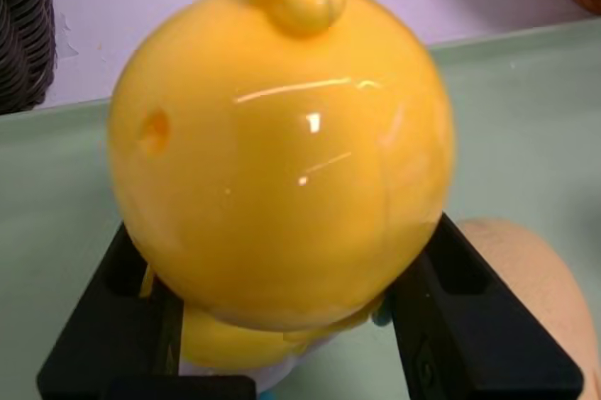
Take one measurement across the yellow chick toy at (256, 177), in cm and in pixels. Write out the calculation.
Actual size ≈ 6.5 cm
Edges: (150, 266), (418, 42)
Size in the image = √((418 - 150)² + (266 - 42)²) = 349 px
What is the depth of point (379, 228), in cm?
7.7
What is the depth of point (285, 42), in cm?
7.5
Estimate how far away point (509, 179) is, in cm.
17.5
